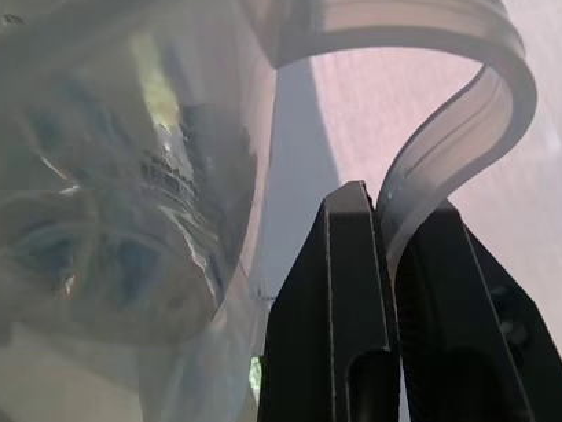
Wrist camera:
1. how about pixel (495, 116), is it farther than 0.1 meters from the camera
No.
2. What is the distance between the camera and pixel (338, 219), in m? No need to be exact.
0.07 meters.
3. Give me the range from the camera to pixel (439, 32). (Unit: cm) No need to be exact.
About 7 centimeters from the camera.
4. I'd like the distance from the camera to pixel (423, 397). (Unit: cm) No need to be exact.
Depth: 7 centimeters.
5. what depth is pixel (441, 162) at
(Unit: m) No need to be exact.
0.08 meters or so.
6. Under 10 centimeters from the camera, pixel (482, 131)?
Yes.
